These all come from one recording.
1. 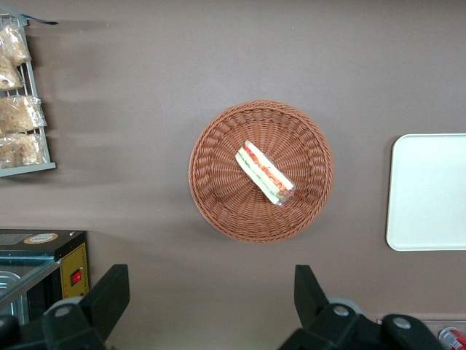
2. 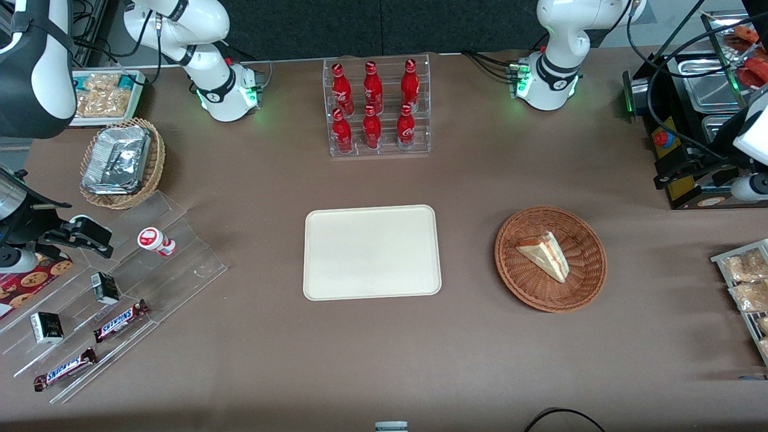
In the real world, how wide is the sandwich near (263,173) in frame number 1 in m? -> 0.052 meters
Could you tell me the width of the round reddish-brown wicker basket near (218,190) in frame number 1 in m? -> 0.292 meters
